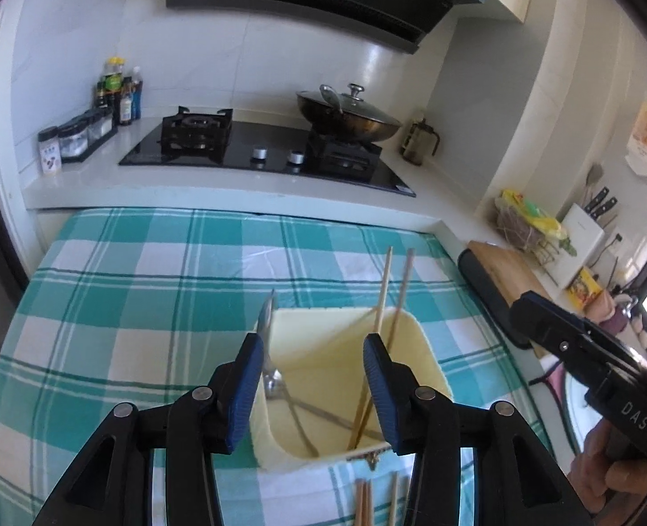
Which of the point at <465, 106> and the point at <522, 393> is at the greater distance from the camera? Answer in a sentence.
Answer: Of the point at <465, 106> and the point at <522, 393>, the one sitting further away is the point at <465, 106>.
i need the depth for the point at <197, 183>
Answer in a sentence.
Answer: The z-distance from the camera to the point at <197, 183> is 47 centimetres.
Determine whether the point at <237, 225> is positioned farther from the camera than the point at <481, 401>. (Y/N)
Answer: Y
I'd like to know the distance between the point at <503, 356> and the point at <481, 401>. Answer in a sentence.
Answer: The real-world distance between the point at <503, 356> and the point at <481, 401> is approximately 12 centimetres.
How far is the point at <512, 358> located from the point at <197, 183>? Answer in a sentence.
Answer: Between the point at <512, 358> and the point at <197, 183>, the distance is 69 centimetres.
